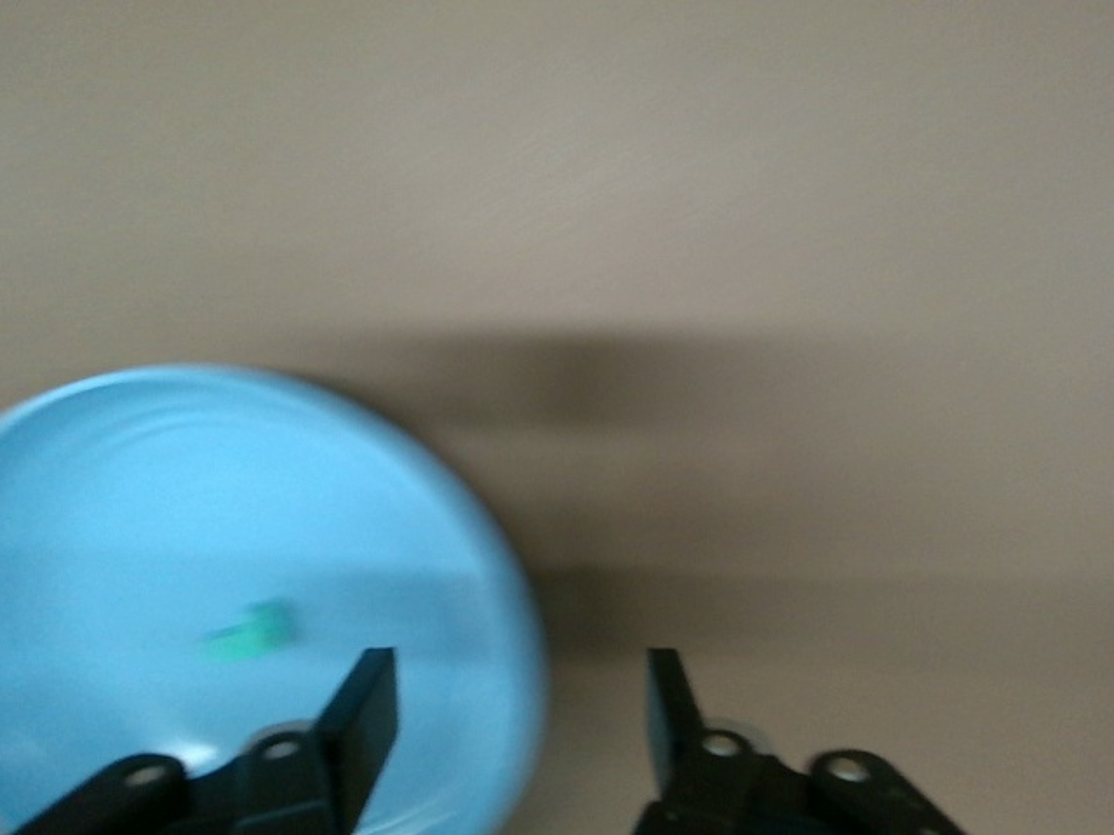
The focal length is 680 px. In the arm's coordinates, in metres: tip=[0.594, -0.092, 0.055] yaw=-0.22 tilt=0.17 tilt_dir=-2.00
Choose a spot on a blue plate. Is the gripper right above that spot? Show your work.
Blue plate: at (176, 524)
Going straight down, the gripper lands at: (536, 572)
Offset right in the picture ≈ -0.114 m
Offset up in the picture ≈ 0.020 m
Picture right, in the arm's axes = (cos(yaw), sin(yaw)) = (cos(-0.22), sin(-0.22)) = (0.976, -0.218)
Picture up, in the arm's axes = (-sin(yaw), cos(yaw)) = (0.218, 0.976)
Move = offset right × picture right + offset up × picture up = -0.114 × (0.976, -0.218) + 0.020 × (0.218, 0.976) = (-0.107, 0.044) m
New position = tip + move = (0.594, -0.092) + (-0.107, 0.044) = (0.487, -0.048) m
Distance to move = √((-0.107)² + 0.044²) = 0.116 m
Lined up (within 0.02 m)? 0.116 ≥ 0.02, so no
